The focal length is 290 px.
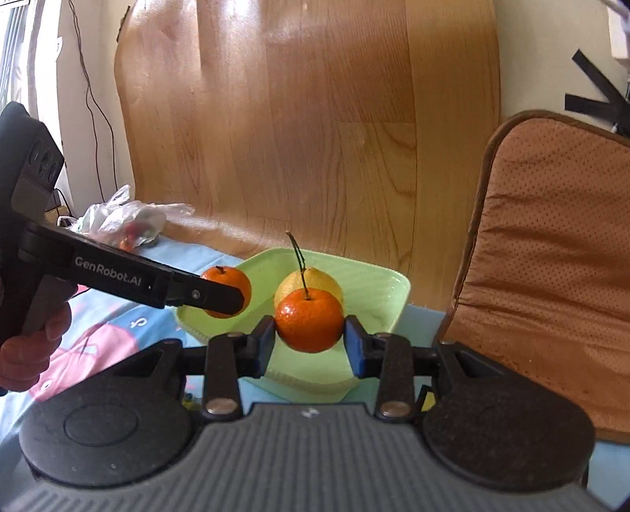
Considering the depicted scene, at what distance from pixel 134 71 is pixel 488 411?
728 millimetres

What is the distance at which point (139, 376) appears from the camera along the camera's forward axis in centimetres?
6.9

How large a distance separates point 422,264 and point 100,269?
1.077 feet

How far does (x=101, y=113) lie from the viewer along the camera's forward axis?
60.2 centimetres

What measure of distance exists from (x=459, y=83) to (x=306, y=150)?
0.20m

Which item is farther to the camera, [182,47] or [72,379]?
[182,47]

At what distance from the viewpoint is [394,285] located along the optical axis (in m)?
0.28

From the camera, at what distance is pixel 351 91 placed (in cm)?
27.8

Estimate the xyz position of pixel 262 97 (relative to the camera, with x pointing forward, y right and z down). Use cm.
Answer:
(34.1, -5.8, -20.1)

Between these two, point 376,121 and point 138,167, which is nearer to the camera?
point 376,121

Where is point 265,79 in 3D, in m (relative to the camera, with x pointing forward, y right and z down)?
(0.326, -0.053, -0.221)

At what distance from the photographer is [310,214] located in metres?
0.40

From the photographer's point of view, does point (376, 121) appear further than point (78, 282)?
Yes

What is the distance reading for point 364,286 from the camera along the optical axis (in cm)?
30.1

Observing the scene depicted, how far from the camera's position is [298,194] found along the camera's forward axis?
396mm

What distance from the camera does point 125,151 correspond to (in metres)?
0.63

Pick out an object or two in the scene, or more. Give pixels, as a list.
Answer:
- thin dark wire (88, 80)
- crumpled clear plastic bag (126, 221)

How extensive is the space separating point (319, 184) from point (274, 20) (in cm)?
22.7
